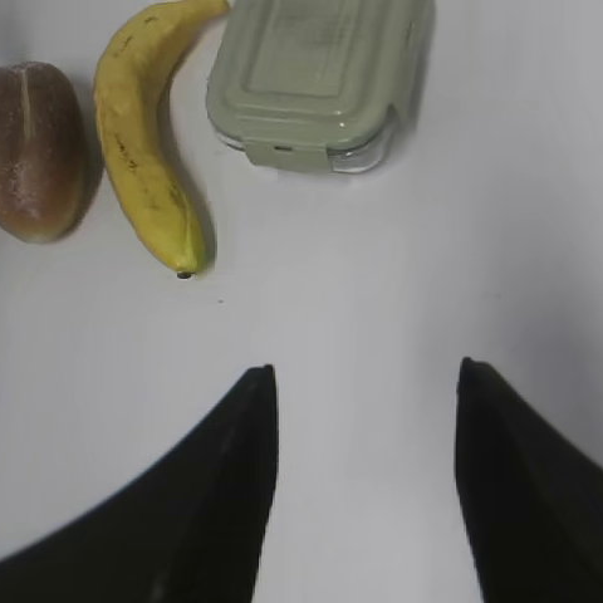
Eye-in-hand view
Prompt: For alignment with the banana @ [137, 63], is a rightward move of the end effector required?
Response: No.

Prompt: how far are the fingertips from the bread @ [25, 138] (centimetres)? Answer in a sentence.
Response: The separation between the fingertips and the bread @ [25, 138] measures 30.8 centimetres.

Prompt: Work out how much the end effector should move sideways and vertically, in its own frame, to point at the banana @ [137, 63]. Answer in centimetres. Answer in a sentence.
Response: The in-plane displacement from the gripper axis to the banana @ [137, 63] amounts to 13.2 centimetres left and 3.6 centimetres up.

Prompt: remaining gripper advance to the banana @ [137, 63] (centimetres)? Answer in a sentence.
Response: The remaining forward travel before the fingers are even with the banana @ [137, 63] is 30.1 centimetres.

